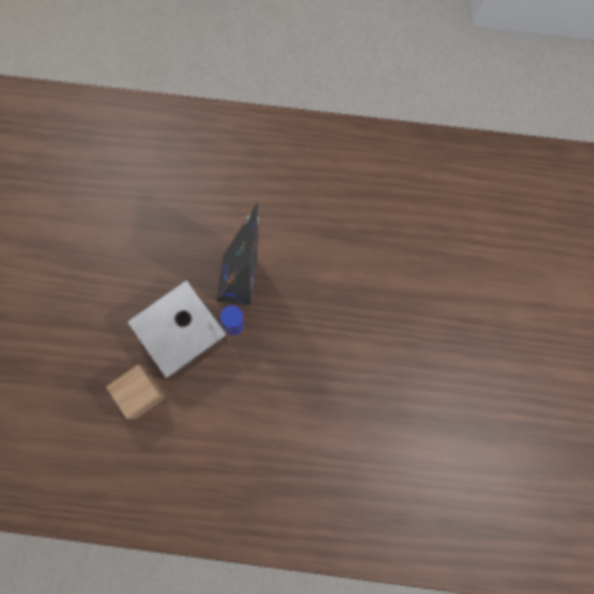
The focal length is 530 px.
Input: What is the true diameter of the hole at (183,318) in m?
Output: 0.020
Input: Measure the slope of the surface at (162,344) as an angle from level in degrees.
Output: 0
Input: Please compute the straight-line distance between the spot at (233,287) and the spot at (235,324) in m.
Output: 0.042
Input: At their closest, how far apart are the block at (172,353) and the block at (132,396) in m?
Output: 0.017
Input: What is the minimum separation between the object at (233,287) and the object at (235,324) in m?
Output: 0.015
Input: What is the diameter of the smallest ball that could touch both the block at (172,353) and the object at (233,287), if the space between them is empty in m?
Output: 0.017
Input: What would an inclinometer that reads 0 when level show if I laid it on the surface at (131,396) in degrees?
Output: 0
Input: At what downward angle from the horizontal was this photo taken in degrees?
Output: 75
